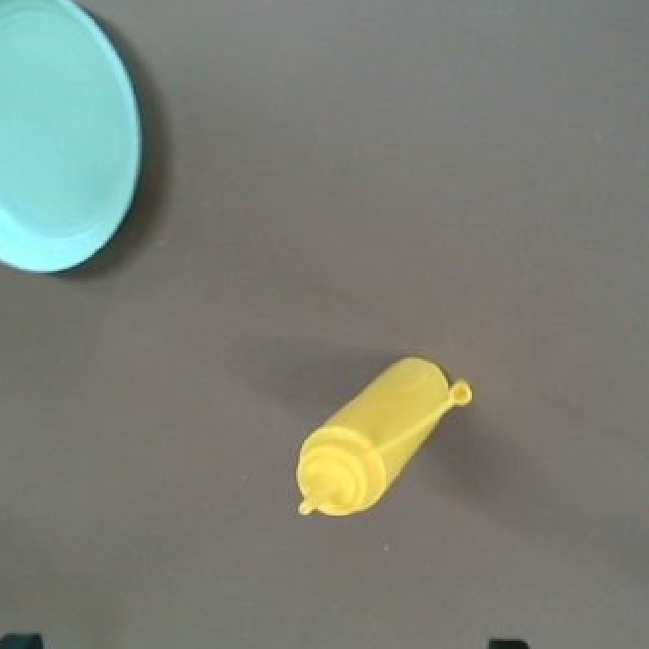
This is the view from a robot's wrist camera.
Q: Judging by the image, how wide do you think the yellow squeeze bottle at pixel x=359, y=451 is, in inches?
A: My estimate is 1.7 in.
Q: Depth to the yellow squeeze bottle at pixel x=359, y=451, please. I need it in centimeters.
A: 37.2 cm from the camera.
